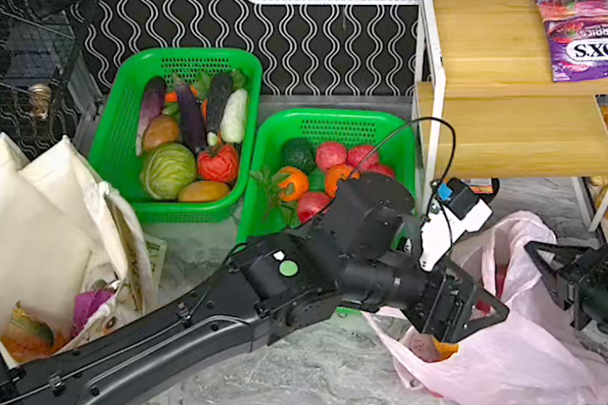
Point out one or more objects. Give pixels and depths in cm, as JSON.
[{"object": "purple eggplant", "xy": [191, 121], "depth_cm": 113.7}, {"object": "purple Fox's berries candy bag", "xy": [590, 36], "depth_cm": 80.2}, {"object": "white wooden two-tier shelf", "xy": [509, 85], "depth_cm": 78.7}, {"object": "red tomato", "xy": [218, 163], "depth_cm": 104.8}, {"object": "green cabbage", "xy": [166, 168], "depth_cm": 100.8}, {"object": "brown mango", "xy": [193, 191], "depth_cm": 100.9}]
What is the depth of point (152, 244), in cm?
100.8
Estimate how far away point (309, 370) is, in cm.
89.3
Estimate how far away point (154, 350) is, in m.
0.46
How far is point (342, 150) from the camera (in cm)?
108.2
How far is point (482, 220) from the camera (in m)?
0.62
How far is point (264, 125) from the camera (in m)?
1.07
